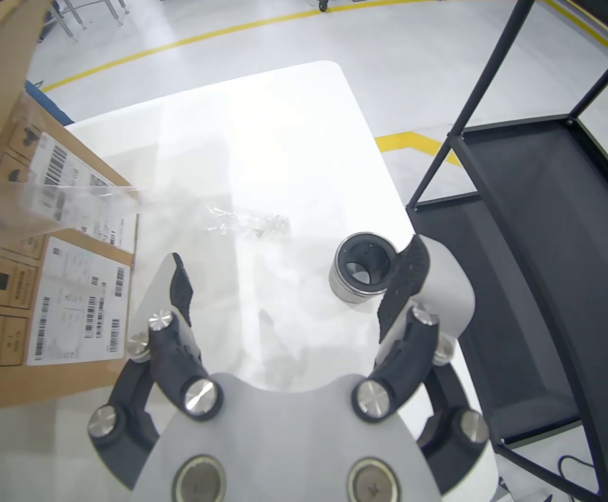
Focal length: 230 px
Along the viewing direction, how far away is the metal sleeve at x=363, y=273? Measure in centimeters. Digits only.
22.7
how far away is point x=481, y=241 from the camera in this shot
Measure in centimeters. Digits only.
76.6
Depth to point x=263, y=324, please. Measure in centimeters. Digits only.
23.5
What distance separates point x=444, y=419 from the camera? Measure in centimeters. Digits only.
6.6
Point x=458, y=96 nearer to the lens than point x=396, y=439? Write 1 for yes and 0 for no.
0
